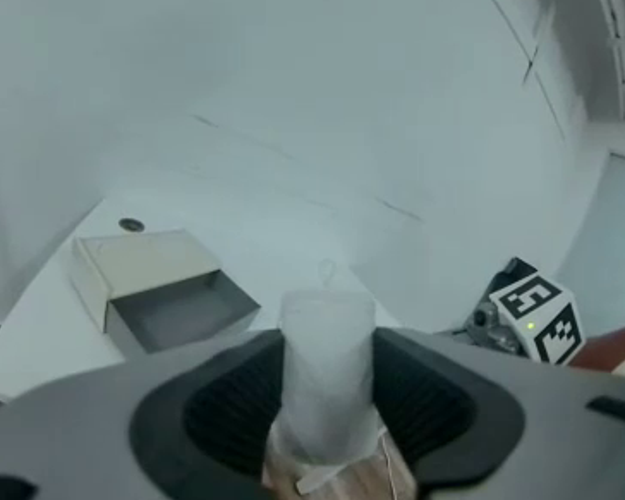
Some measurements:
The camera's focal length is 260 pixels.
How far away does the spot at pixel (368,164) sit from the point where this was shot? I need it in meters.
0.840 m
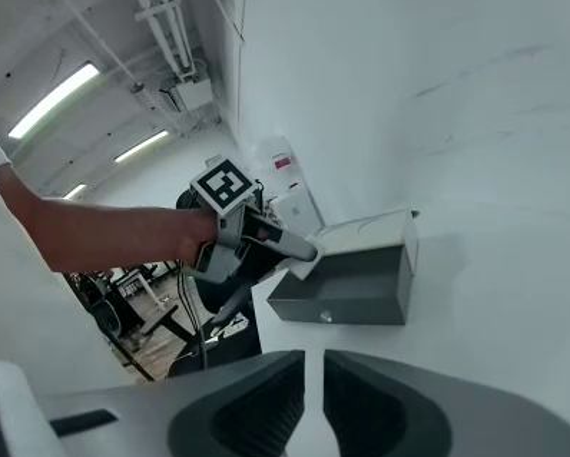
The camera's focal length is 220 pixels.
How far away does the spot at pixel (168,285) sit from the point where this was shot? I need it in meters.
3.831 m
